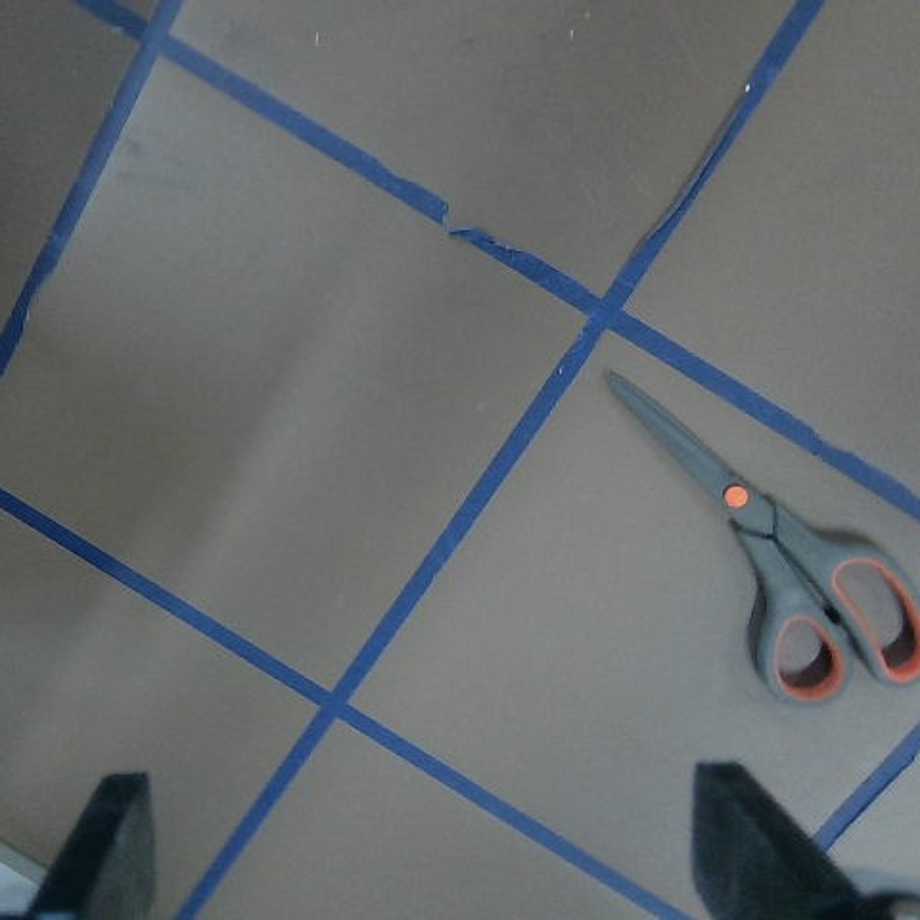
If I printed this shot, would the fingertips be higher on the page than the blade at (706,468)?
no
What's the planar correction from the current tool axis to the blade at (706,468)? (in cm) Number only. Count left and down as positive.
(-14.9, -2.9)
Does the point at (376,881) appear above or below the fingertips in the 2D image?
below
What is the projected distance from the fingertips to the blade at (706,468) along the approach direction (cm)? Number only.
25.5
